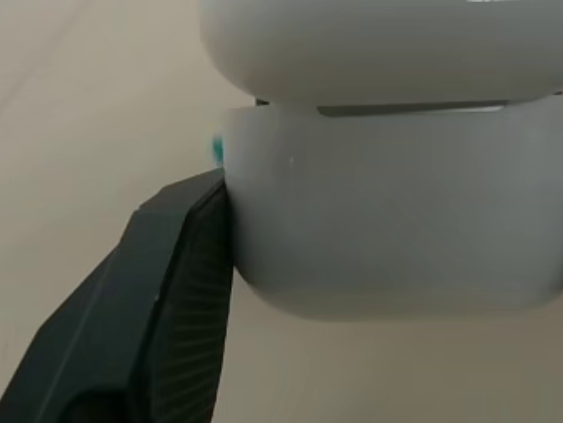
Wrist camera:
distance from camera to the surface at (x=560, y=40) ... 2.8 inches.
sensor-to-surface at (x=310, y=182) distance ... 3.3 inches.
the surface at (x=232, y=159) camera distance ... 3.6 inches.
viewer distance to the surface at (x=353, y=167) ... 3.3 inches.
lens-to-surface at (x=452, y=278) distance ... 3.3 inches.
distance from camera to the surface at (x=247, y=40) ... 3.1 inches.
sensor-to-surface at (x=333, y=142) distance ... 3.3 inches.
